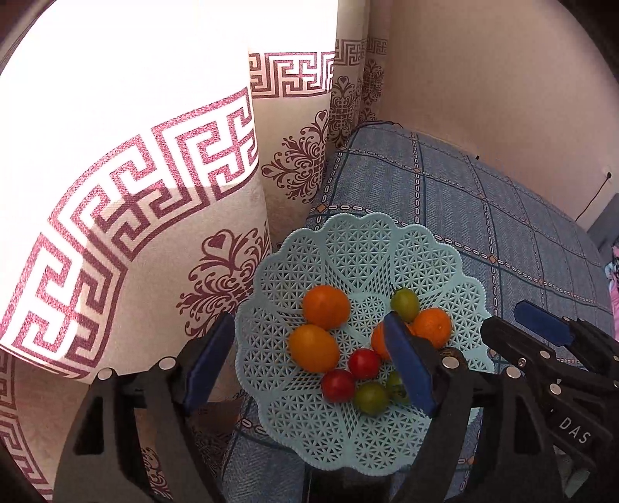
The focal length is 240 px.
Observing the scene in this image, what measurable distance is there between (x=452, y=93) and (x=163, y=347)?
1164 millimetres

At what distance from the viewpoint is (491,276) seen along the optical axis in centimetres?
24.3

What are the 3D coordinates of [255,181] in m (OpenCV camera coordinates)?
(-0.029, -0.041, 0.128)

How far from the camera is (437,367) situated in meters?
0.068

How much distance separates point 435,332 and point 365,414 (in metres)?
0.092

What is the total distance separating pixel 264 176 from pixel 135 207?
217mm

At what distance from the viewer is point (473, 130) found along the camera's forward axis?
0.778 m

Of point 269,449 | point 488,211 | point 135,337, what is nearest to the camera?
point 135,337

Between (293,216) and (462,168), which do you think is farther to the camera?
(462,168)

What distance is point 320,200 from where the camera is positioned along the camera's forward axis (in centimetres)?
31.0

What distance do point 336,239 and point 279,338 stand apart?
0.102m

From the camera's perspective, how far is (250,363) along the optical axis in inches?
5.91

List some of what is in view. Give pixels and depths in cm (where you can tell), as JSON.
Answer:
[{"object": "light blue lattice basket", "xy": [348, 240], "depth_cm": 22.2}, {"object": "patterned cream curtain", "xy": [155, 174], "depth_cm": 7.9}, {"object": "pink wall", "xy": [484, 77]}]

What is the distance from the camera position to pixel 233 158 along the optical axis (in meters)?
0.101

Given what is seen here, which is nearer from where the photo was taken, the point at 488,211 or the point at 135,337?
the point at 135,337

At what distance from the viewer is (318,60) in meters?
0.170

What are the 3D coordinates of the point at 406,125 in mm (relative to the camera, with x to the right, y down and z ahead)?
(461, -592, 912)

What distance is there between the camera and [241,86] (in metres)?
0.082
